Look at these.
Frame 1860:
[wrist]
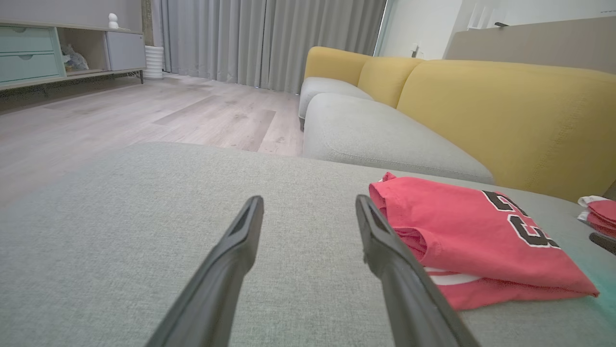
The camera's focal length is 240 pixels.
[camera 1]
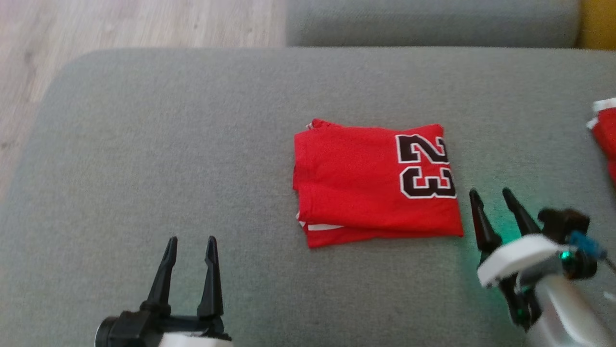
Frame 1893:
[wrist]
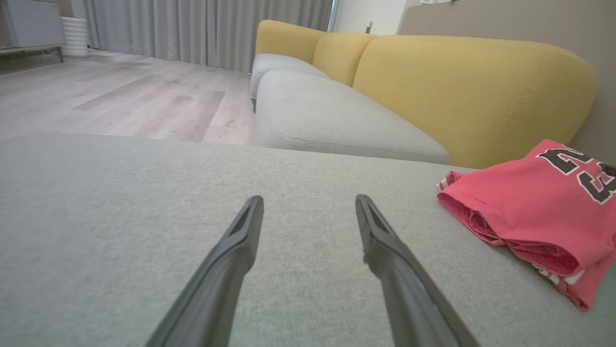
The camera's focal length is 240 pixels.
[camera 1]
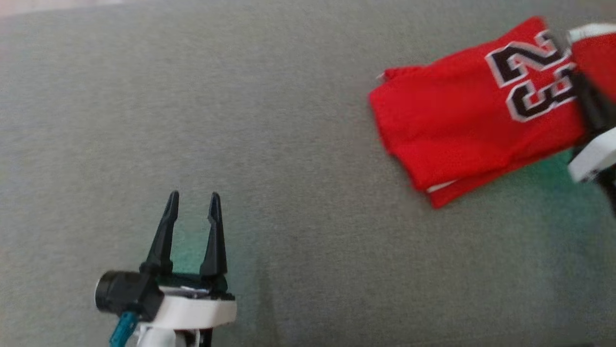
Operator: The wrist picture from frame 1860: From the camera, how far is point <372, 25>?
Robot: 313 centimetres
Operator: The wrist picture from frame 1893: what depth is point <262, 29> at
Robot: 237 centimetres
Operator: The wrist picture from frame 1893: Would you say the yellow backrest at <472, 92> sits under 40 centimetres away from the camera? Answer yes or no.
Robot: no
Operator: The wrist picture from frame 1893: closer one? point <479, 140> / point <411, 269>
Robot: point <411, 269>
